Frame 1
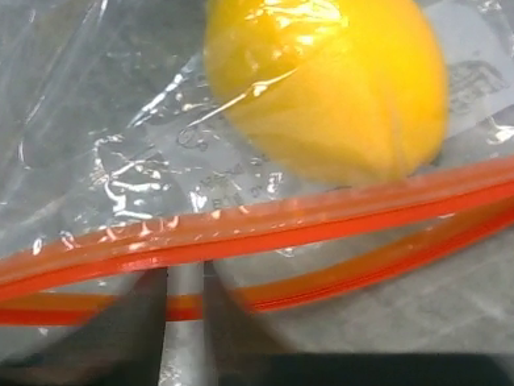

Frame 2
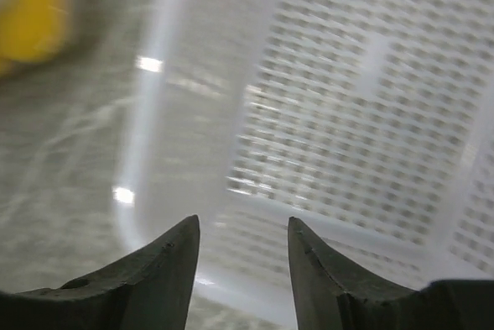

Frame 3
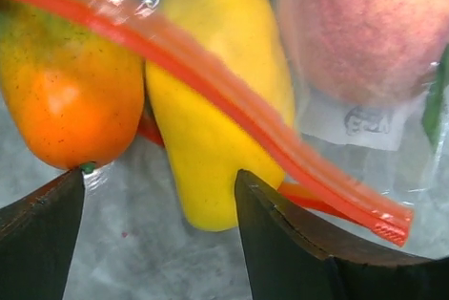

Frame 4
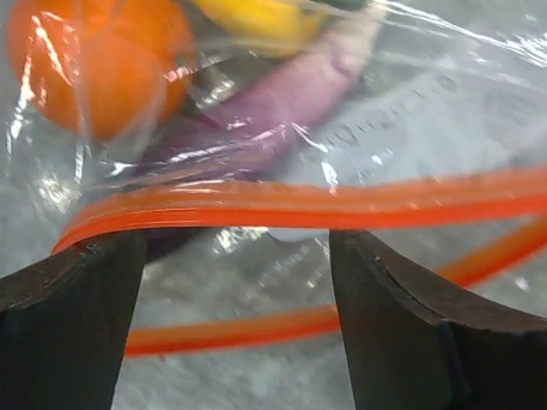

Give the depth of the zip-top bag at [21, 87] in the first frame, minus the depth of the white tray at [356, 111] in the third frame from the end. -4.5 centimeters.
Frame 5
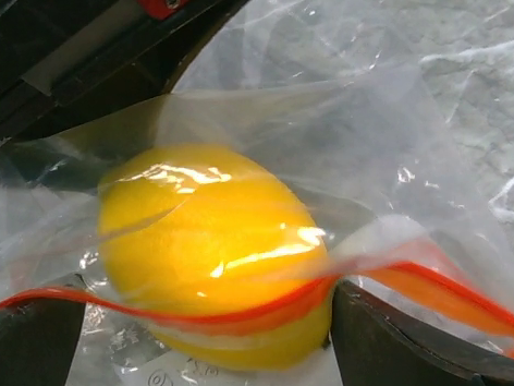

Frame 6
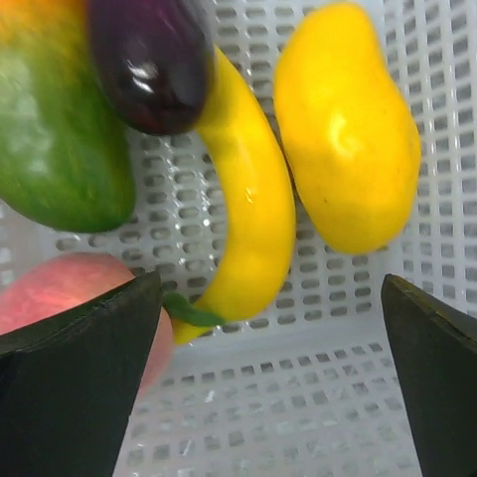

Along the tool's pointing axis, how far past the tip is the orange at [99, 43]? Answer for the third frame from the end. 6.7 centimeters.
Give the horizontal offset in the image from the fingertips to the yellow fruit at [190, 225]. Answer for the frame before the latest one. 0.4 centimeters to the left.
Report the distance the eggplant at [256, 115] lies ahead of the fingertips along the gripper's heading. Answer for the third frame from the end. 7.8 centimeters.
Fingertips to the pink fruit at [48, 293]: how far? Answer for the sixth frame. 8.2 centimeters.
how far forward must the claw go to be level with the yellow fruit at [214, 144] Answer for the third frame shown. 1.0 centimeters.
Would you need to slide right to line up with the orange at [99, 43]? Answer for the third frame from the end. Nope.
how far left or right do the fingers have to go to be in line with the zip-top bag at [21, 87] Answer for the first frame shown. 7.6 centimeters to the left.
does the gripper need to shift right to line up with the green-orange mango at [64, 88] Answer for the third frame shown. Nope.
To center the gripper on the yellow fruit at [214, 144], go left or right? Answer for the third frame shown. Right.
